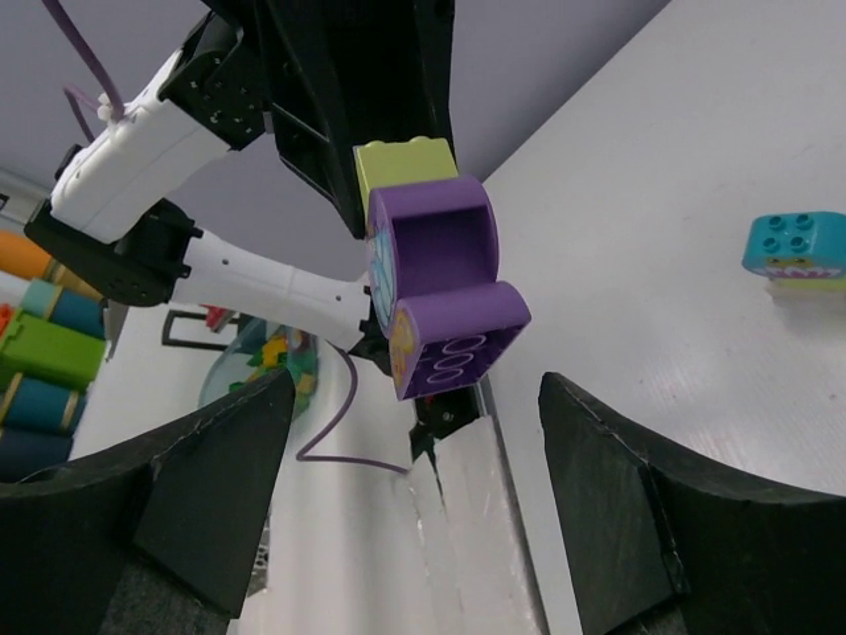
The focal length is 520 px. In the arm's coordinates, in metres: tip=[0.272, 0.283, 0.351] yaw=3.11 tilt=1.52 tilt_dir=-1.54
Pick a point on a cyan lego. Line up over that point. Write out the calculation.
Cyan lego: pixel (800, 245)
Where the gripper would land: (414, 379)
Error right in the image ≈ 0.083 m
Error up in the image ≈ 0.156 m
Image right, in the arm's axes = (cos(yaw), sin(yaw)) = (cos(3.11), sin(3.11)) = (-1.000, 0.032)
Image up, in the arm's axes = (-sin(yaw), cos(yaw)) = (-0.032, -1.000)
Move = error right · image right + error up · image up = 0.083 · (-1.000, 0.032) + 0.156 · (-0.032, -1.000) = (-0.088, -0.153) m
Target = tip + move = (0.272, 0.283) + (-0.088, -0.153) = (0.184, 0.130) m
Length of the move = √((-0.088)² + (-0.153)²) = 0.177 m
Lined up before the move (within 0.02 m)? 0.177 ≥ 0.02, so no
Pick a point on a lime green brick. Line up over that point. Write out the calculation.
Lime green brick: pixel (421, 159)
Where the gripper would land: (414, 379)
Error right in the image ≈ 0.014 m
Error up in the image ≈ 0.074 m
Image right, in the arm's axes = (cos(yaw), sin(yaw)) = (cos(3.11), sin(3.11)) = (-1.000, 0.032)
Image up, in the arm's axes = (-sin(yaw), cos(yaw)) = (-0.032, -1.000)
Move = error right · image right + error up · image up = 0.014 · (-1.000, 0.032) + 0.074 · (-0.032, -1.000) = (-0.016, -0.074) m
Target = tip + move = (0.272, 0.283) + (-0.016, -0.074) = (0.256, 0.209) m
Length of the move = √((-0.016)² + (-0.074)²) = 0.076 m
Lined up before the move (within 0.02 m)? 0.076 ≥ 0.02, so no
